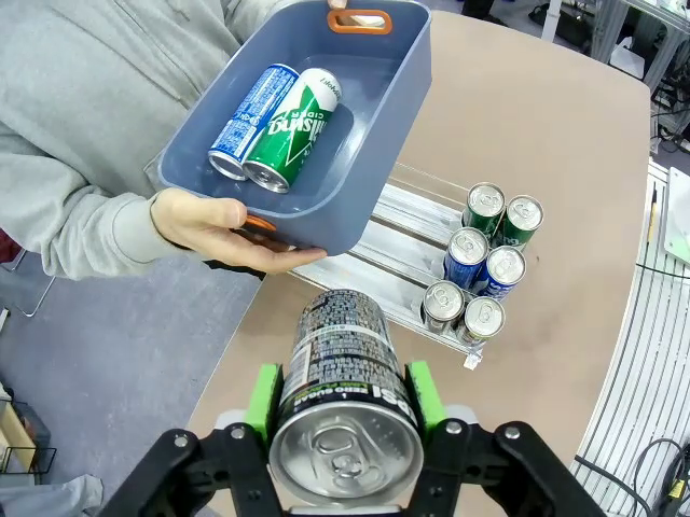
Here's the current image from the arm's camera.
Input: Tell me the depth offset from the slim black metal can @ 340,345 to the blue plastic bin @ 400,96. (in meters) Answer in JSON.
Output: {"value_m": 0.21}
Input: Tell me how far it is between the blue plastic bin @ 400,96 and the surface at 605,95. (in meters) Answer in JSON.
Output: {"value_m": 0.66}
Input: Report the depth value at the surface at 126,74. (in meters) Answer in JSON.
Output: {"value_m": 0.40}
Input: How much farther into the scene does the surface at 506,37 lie than the surface at 592,205? (in meters) Answer in JSON.
Output: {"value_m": 0.16}
Input: The slim black metal can @ 340,345 and the surface at 126,74: distance? (in meters) Answer in JSON.
Output: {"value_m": 0.47}
Input: Which is nearer to the camera, would you say: the surface at 343,116 or the surface at 605,95? Answer in JSON.
Output: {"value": "surface at 343,116"}
Input: how far away is the surface at 660,142 from the camera in this shot
(in meters) Answer in JSON.
Output: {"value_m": 1.52}
Input: What is the depth value of the surface at 221,462? (in meters) Answer in JSON.
Output: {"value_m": 0.10}
